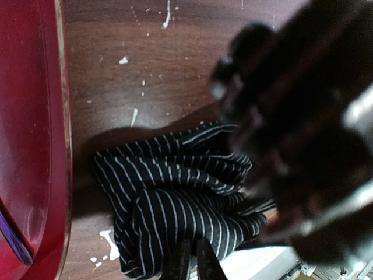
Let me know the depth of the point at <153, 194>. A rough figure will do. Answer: approx. 9 cm
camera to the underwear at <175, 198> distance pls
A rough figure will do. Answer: approx. 9 cm
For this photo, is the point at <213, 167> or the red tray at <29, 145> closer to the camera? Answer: the red tray at <29, 145>
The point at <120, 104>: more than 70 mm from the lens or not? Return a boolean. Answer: true
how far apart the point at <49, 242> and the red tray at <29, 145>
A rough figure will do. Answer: approx. 5 cm
